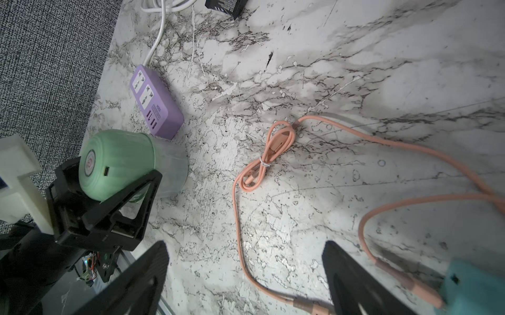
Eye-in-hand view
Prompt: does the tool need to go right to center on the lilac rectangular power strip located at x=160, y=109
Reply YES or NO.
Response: NO

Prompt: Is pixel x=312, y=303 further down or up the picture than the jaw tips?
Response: In the picture, pixel x=312, y=303 appears further down.

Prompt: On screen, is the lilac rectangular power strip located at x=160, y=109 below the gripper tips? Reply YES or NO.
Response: NO.

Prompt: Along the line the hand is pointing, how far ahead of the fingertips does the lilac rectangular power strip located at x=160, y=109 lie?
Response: Still 22.7 cm.

